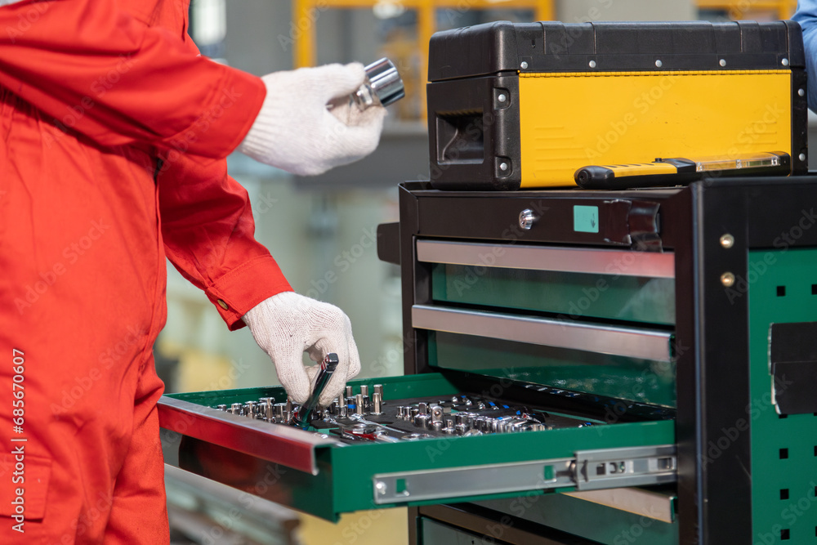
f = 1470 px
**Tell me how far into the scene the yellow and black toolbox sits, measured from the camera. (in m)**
1.88

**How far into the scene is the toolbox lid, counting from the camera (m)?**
1.87

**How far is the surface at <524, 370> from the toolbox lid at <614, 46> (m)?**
0.43

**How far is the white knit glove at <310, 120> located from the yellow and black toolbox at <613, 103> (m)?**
0.43

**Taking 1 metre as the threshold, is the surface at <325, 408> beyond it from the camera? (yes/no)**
Yes.

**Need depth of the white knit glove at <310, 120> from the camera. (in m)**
1.66

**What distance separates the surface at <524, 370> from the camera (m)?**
1.92

